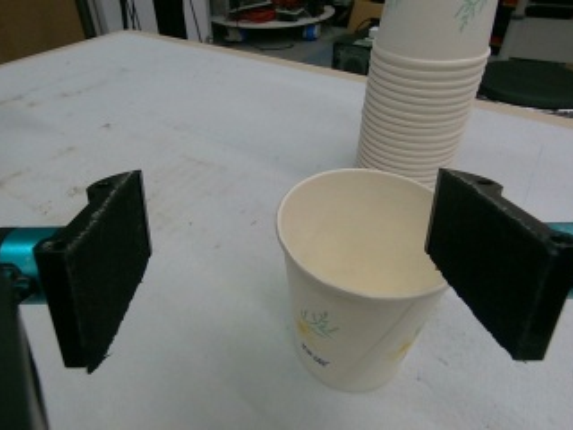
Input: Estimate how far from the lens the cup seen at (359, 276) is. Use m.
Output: 0.204 m.
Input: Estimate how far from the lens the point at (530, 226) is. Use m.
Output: 0.078 m.
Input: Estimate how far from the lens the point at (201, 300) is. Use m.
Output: 0.219 m.
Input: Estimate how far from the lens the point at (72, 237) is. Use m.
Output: 0.072 m.
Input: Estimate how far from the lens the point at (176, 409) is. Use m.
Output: 0.171 m.
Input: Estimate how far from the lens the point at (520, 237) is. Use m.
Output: 0.079 m.
